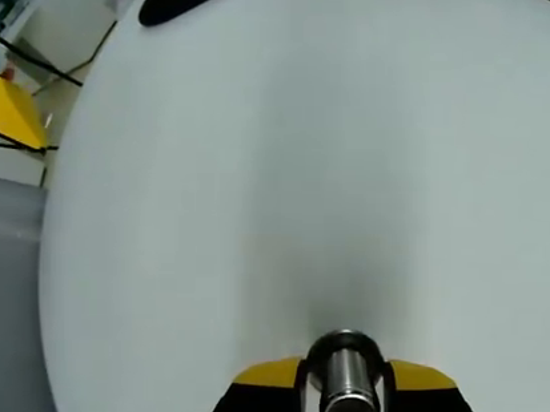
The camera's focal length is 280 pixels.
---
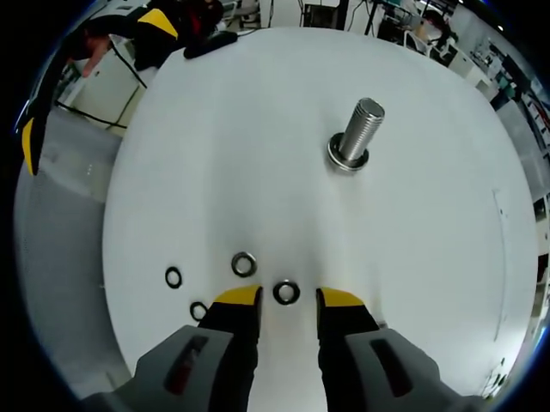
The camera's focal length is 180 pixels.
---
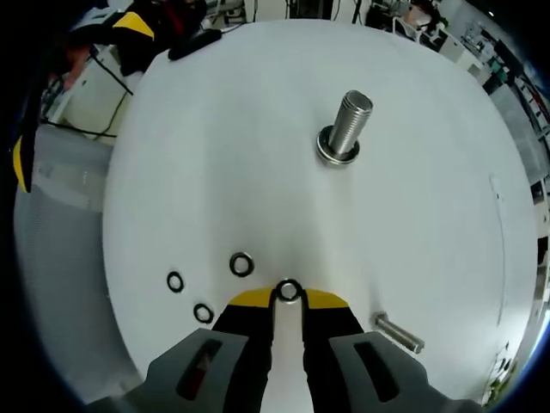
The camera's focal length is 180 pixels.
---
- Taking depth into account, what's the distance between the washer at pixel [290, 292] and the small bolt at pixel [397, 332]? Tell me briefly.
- Roughly 8.6 cm in a straight line.
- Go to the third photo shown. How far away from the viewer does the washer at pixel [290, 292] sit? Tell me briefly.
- 12.5 cm from the camera.
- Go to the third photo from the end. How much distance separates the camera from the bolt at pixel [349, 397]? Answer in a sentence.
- Its depth is about 6.6 cm.
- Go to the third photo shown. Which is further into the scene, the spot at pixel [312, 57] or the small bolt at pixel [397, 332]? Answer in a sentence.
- It's the spot at pixel [312, 57].
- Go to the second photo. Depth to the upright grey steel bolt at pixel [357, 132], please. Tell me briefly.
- Around 10.4 cm.
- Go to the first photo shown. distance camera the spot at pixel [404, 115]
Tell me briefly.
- 15.0 cm, roughly.
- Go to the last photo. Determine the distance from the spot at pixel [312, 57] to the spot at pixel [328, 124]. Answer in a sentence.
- That's roughly 13.3 cm.
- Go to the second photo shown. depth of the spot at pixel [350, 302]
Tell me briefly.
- 8.6 cm, roughly.
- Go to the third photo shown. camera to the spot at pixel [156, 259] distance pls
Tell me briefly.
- Somewhere near 13.3 cm.
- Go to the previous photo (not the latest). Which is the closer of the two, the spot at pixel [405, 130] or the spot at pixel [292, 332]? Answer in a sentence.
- The spot at pixel [292, 332] is nearer.
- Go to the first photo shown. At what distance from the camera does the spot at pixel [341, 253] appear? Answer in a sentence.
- That's 13.8 cm.
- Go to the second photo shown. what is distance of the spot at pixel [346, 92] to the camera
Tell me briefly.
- Somewhere near 17.7 cm.
